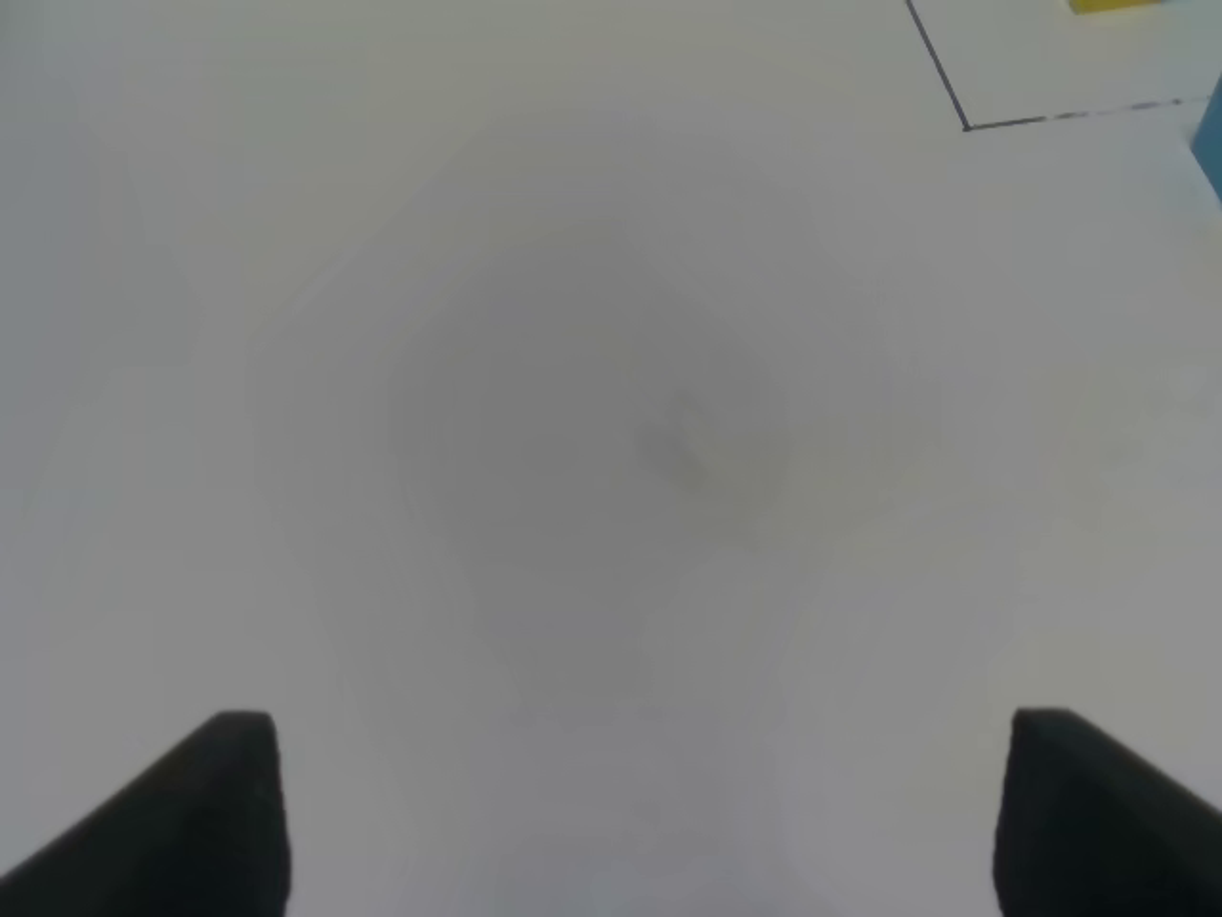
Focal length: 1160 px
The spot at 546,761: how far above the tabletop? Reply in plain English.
It's 0 millimeters up.
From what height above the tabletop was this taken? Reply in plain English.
The camera is at 348 millimeters.
